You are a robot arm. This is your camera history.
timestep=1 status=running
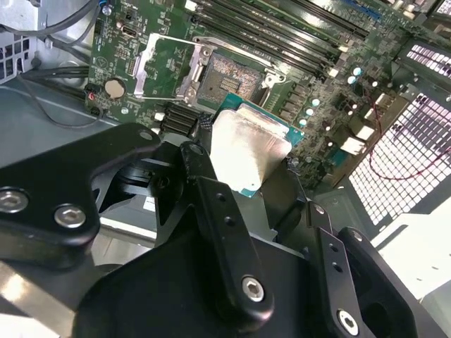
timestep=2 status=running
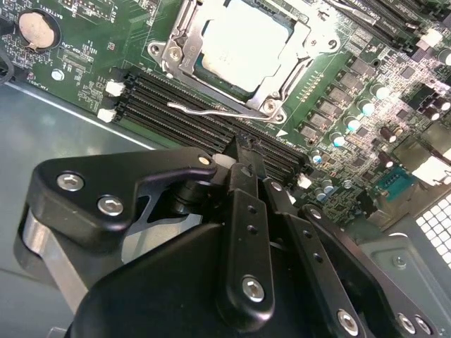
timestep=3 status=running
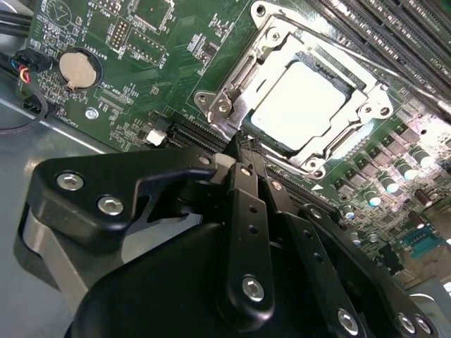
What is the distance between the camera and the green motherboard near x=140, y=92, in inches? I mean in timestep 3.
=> About 6.5 inches.
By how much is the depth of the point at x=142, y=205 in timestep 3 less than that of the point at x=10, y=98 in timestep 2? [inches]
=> 3.4 inches.
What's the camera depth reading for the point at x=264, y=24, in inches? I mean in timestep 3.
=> About 5.5 inches.
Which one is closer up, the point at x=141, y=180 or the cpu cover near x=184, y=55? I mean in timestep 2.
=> The point at x=141, y=180.
